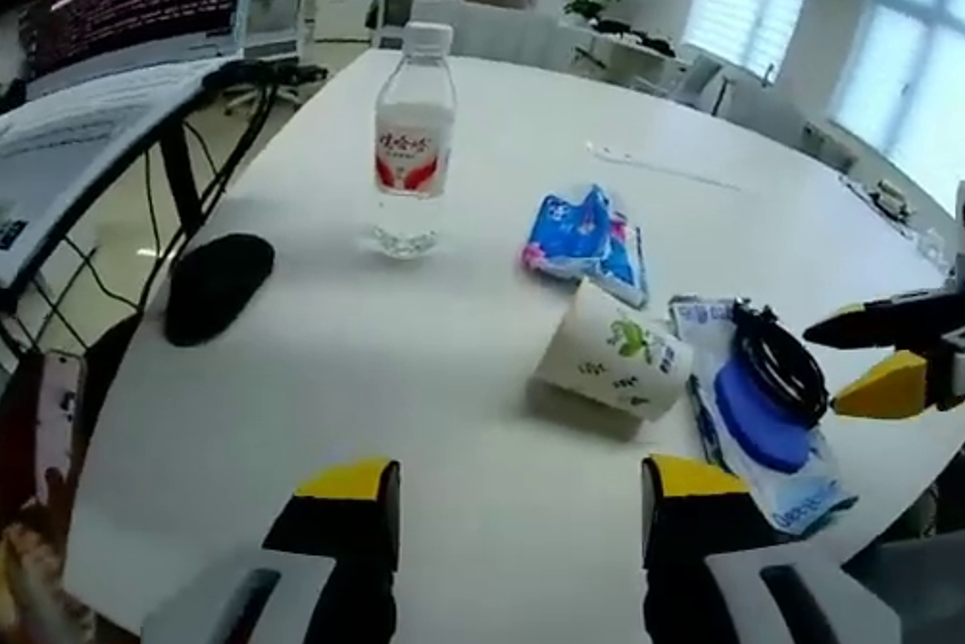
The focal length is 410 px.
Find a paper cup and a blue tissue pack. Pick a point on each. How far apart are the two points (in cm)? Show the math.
Paper cup: at (616, 360), depth ≈ 21.1 cm
Blue tissue pack: at (583, 237), depth ≈ 36.6 cm
Gap in the image plane ≈ 8.4 cm
Depth gap = 36.6 - 21.1 = 15.5 cm
Total distance = √(gap in the image plane² + depth gap²) = √(8.4² + 15.5²) = 17.6 cm
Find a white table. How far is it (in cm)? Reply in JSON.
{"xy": [471, 462], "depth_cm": 20.0}
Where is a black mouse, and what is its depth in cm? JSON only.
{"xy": [216, 285], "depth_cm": 21.6}
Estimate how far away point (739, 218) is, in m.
0.533
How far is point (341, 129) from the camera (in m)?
0.470
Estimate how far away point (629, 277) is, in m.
0.341
